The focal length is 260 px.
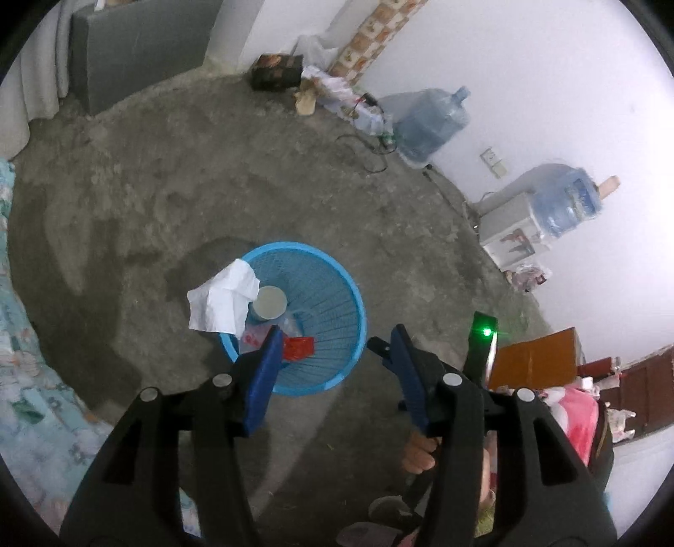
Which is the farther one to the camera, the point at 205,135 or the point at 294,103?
the point at 294,103

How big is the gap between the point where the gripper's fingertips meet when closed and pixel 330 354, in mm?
362

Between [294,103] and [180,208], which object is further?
[294,103]

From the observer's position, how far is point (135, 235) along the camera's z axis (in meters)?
0.48

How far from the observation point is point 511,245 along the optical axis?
3.986 ft

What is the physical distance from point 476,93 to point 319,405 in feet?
4.91

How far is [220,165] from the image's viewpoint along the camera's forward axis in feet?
2.20

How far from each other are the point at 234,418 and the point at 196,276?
1.847 feet

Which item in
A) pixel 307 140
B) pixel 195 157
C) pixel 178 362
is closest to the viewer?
pixel 178 362

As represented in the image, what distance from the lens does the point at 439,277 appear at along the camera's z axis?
993 millimetres

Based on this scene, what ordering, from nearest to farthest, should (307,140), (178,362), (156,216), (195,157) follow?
1. (178,362)
2. (156,216)
3. (195,157)
4. (307,140)

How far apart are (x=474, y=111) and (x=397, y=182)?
24.96 inches

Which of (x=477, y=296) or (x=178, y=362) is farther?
(x=477, y=296)

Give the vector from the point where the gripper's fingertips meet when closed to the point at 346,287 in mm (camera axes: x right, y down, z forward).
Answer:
(14, -3, 346)

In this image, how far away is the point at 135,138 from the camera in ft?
1.77

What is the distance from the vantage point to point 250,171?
0.72 meters

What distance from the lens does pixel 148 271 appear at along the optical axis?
0.48 metres

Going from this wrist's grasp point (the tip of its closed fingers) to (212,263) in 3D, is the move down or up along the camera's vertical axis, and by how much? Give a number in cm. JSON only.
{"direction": "up", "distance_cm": 5.2}

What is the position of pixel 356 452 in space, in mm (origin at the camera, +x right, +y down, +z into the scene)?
(48, 499, 584)

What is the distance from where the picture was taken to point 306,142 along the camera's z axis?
89.1cm

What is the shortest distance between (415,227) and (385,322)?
0.46 meters

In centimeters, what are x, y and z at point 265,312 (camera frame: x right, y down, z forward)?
(-14.8, 8.6, 50.5)

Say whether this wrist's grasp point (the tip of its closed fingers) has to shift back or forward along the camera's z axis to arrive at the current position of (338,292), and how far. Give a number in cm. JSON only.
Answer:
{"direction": "forward", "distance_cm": 36.1}

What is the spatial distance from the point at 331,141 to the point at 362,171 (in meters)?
0.18

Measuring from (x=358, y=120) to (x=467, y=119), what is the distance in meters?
0.54

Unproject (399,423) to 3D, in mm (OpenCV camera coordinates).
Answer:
(187, 468, 680)

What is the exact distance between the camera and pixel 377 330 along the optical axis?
29.38 inches
